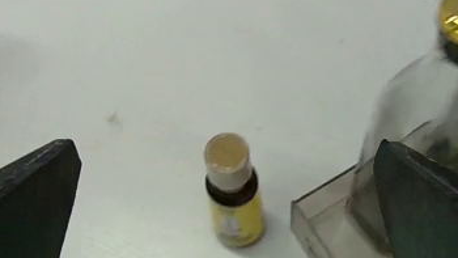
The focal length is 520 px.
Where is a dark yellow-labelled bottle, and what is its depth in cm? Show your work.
Location: (232, 184)
Edge pixels: (208, 194), (258, 186)
Apparent size = √((258 − 208)² + (194 − 186)²) = 51 px
Actual size ≈ 3.4 cm
Depth = focal length × actual size ÷ apparent size = 520 × 3.4 ÷ 51 = 34.7 cm
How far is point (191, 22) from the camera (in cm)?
56.0
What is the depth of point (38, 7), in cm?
59.0
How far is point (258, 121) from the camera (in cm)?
49.1
